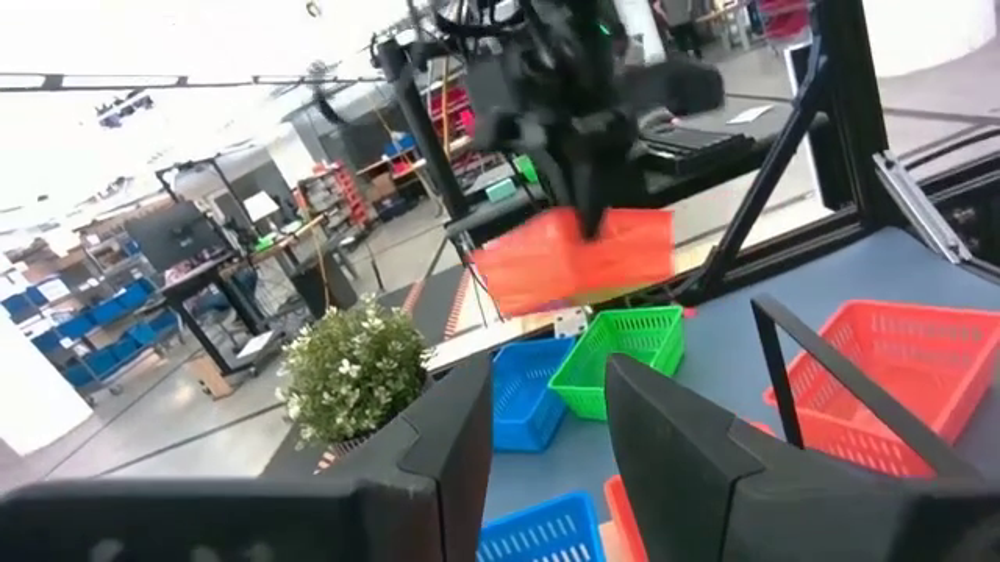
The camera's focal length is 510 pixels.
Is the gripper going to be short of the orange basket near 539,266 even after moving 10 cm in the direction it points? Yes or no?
Yes.
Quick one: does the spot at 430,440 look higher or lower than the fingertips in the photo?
Lower.
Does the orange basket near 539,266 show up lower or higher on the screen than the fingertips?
Higher.
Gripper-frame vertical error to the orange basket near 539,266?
5.8 cm down.
